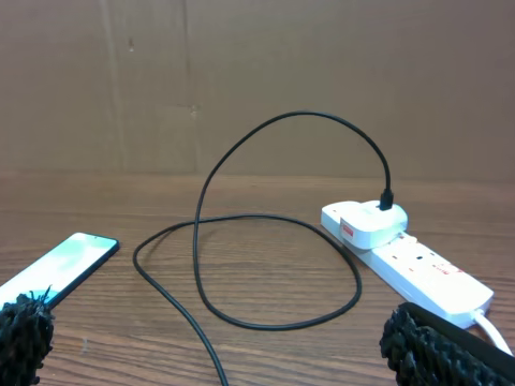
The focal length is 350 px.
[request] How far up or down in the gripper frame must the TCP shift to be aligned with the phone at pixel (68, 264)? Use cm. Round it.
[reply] The gripper should go 17 cm down.
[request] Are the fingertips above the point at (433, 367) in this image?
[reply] Yes.
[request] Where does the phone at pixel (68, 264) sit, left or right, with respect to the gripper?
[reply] Left, I think.
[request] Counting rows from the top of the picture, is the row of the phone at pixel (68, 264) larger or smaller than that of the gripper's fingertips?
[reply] The row number is smaller for the phone at pixel (68, 264).
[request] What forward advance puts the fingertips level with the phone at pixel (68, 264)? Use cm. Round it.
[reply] It's 26 cm.
